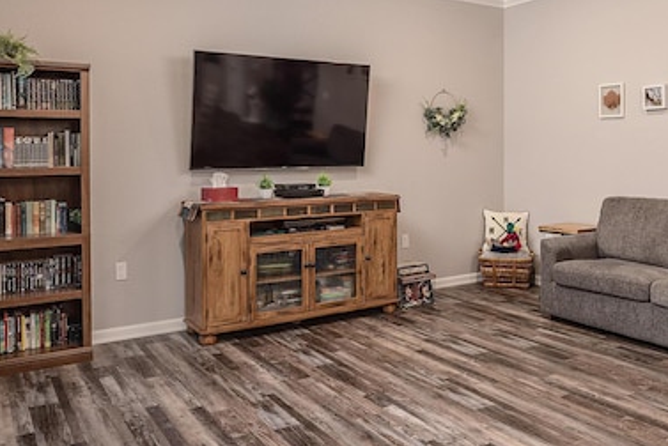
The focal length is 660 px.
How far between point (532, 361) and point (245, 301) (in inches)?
75.6

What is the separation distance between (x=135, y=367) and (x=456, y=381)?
187 cm

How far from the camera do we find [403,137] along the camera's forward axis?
18.5 feet

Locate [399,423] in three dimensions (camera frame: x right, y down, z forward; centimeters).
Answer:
(31, 93, 309)

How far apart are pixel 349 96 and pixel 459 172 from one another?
1390 mm

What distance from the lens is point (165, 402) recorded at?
11.5ft

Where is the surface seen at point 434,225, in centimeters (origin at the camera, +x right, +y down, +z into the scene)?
(91, 2, 585)

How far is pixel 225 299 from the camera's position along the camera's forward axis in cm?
450

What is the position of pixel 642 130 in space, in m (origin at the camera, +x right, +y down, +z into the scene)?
(2.40, -0.72, 4.84)

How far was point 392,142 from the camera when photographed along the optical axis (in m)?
5.59

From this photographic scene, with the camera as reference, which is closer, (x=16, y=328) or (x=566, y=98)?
(x=16, y=328)

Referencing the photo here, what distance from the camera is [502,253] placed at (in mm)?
5808

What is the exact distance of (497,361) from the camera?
3.87 metres

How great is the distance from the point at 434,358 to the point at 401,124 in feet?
7.63

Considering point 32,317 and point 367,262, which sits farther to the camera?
point 367,262

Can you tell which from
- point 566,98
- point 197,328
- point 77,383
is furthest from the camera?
point 566,98

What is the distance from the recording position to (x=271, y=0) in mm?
4974

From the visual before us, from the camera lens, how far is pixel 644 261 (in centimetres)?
442

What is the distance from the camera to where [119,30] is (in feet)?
14.8

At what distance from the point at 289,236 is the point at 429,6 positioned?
2497 millimetres

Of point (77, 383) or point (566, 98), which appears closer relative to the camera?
point (77, 383)

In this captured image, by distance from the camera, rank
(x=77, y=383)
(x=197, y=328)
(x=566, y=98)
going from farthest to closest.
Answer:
1. (x=566, y=98)
2. (x=197, y=328)
3. (x=77, y=383)

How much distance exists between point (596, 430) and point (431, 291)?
256cm
